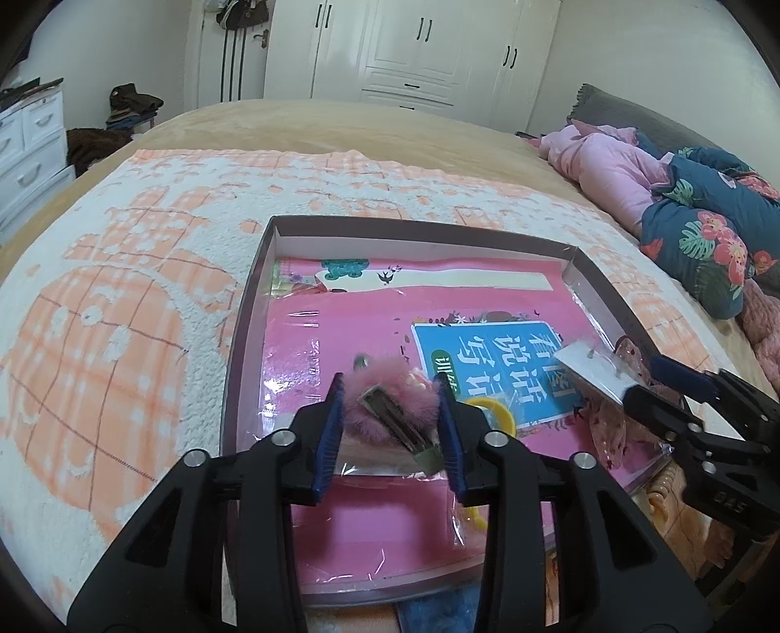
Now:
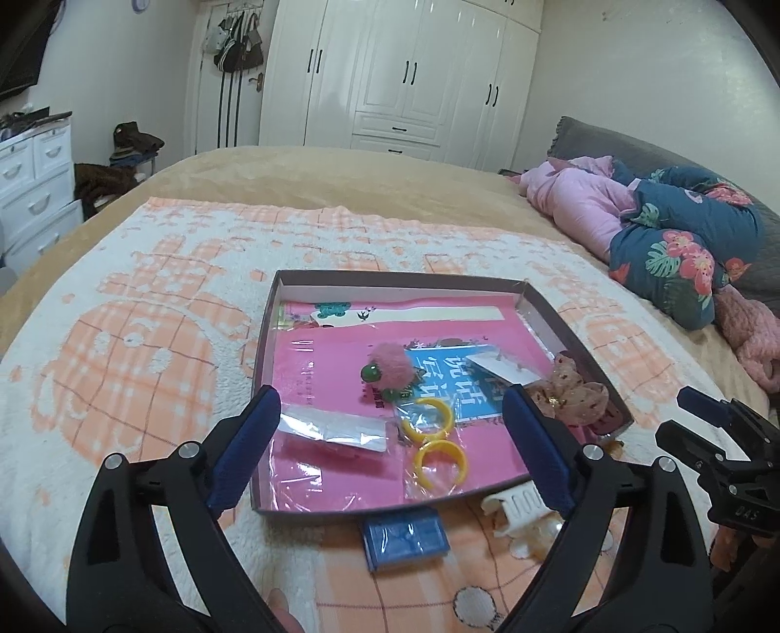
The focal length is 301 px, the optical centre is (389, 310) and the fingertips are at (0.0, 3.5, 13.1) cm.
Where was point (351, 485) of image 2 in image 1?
[379, 532]
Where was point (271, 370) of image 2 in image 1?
[260, 355]
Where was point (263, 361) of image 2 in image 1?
[245, 342]
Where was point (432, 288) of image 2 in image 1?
[469, 245]
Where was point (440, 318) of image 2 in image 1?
[481, 284]
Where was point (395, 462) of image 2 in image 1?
[440, 494]
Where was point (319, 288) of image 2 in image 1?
[326, 240]
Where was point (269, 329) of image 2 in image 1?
[257, 296]
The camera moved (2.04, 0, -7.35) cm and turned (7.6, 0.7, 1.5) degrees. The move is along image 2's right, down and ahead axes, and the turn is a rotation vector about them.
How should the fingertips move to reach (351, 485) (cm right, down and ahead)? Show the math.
In image 1: (379, 532)
Lens distortion: too large to triangulate
Depth ~ 16.5 cm
Right of the camera ~ -2.4 cm
Down from the camera ~ 11.0 cm
Offset = (right, down, depth) - fingertips = (-2.4, 11.0, 16.5) - (0.0, 3.5, 13.1) = (-2.4, 7.5, 3.4) cm
Between the fingers? no
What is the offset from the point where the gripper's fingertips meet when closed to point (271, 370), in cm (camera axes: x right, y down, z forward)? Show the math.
In image 1: (260, 355)
Lens distortion: small
Without the rotation = (260, 355) rotated by (-7.6, -0.7, -1.5) degrees = (253, 401)
Parallax in y = 401 - 370 = 31 px
Pixels from centre = 401 - 310 = 91 px
Depth = (focal length * move down - pixels from centre * move ahead) / parallax = (301 * 0 - 91 * (-7.35)) / 31 = (0 - (-668.85)) / 31 = 668.85 / 31 = 21.6 cm
Right of the camera ~ -9.1 cm
Down from the camera ~ 4.6 cm
Offset = (right, down, depth) - fingertips = (-9.1, 4.6, 21.6) - (0.0, 3.5, 13.1) = (-9.1, 1.1, 8.5) cm
Between the fingers? no
